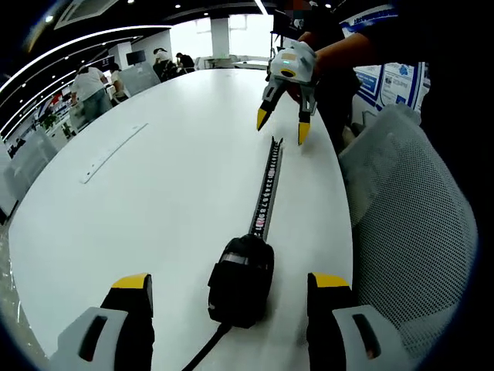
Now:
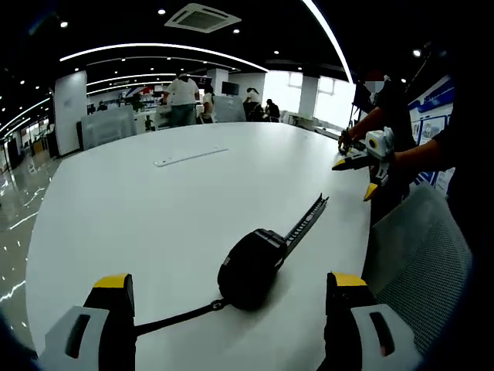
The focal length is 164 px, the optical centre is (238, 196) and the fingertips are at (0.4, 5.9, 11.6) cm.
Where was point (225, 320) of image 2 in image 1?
[237, 340]
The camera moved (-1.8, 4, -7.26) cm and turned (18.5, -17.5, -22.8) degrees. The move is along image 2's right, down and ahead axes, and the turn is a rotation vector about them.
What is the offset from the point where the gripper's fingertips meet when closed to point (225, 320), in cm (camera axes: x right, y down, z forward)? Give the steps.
In image 1: (237, 340)
Lens distortion: too large to triangulate
Estimated depth ≈ 15.0 cm
Right of the camera ≈ -1.6 cm
Down from the camera ≈ 14.3 cm
Offset = (right, down, depth) - fingertips = (-1.6, 14.3, 15.0) - (0.4, 5.9, 11.6) = (-2.0, 8.4, 3.4) cm
Between the fingers? no
